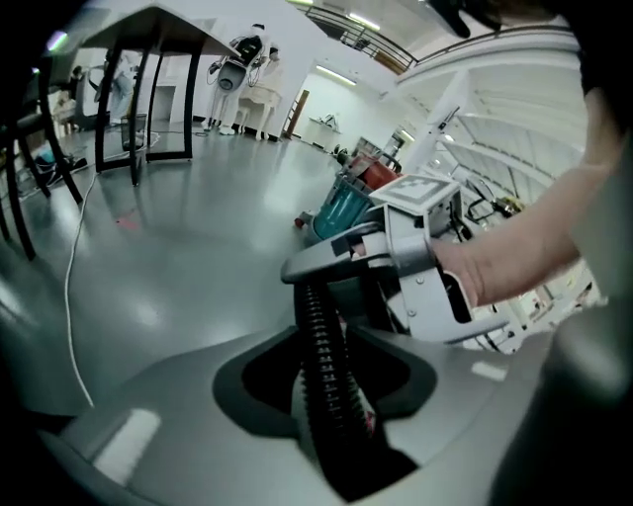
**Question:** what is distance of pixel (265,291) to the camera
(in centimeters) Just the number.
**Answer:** 43.4

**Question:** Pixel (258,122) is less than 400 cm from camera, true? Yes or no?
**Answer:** Yes

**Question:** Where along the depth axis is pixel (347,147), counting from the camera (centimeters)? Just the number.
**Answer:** 401.7

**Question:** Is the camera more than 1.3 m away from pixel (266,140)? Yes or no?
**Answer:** Yes

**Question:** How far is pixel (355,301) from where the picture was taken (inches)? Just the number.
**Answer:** 4.8

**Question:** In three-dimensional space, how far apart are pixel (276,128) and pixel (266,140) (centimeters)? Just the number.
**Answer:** 25.9

